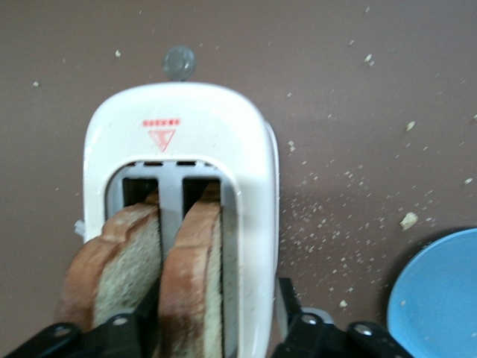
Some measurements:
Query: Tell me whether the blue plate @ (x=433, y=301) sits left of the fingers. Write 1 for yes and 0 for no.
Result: 0
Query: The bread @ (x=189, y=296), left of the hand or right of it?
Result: Left.
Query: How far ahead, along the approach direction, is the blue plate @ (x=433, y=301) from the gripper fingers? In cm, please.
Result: 15.2 cm.
